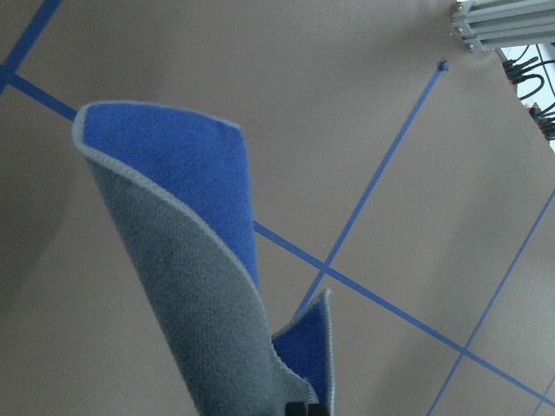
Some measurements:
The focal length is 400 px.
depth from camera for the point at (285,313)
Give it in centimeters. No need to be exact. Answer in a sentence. I'd say 50 centimetres.
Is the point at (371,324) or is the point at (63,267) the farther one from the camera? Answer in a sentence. The point at (371,324) is further.
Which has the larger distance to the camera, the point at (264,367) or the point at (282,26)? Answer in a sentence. The point at (282,26) is farther.
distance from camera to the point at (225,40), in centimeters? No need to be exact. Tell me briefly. Estimated at 40 centimetres.
